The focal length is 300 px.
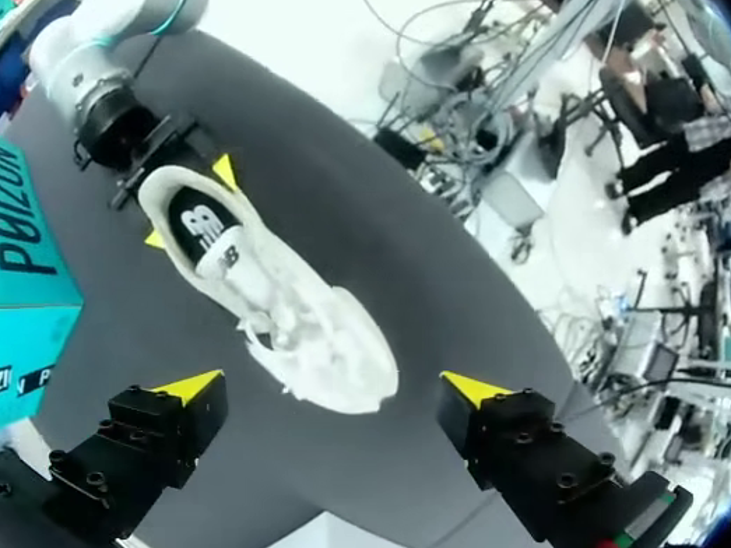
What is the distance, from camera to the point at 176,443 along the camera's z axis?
5.9 cm

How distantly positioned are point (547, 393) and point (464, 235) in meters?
0.27

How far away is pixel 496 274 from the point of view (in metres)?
0.34

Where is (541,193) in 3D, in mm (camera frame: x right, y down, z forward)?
(627, -273, 880)

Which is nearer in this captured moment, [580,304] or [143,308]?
[143,308]

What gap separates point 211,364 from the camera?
0.912 ft

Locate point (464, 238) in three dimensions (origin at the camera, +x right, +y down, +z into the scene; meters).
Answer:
(0.119, -0.042, 0.338)

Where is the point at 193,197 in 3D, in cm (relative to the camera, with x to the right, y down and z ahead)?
(-16.1, -7.2, 23.9)

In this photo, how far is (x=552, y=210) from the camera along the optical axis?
1273 mm

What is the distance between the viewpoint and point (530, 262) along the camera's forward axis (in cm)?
122.3

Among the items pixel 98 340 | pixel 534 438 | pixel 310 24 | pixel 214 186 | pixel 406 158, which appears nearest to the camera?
pixel 534 438

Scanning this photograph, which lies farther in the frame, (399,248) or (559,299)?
(559,299)

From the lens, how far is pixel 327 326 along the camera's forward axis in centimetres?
21.8

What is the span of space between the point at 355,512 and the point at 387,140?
108.2 cm

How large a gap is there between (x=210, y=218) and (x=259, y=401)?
0.650ft

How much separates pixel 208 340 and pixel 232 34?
1.63 m

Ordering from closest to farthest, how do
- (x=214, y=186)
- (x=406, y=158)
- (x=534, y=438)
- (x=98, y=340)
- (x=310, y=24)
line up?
(x=534, y=438), (x=214, y=186), (x=98, y=340), (x=406, y=158), (x=310, y=24)

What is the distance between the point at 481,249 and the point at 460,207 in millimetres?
733

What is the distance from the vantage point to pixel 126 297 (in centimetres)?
26.3

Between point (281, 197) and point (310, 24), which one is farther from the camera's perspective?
point (310, 24)

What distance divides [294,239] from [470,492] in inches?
16.55

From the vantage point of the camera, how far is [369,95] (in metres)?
1.12

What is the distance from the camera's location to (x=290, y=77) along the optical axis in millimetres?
1083
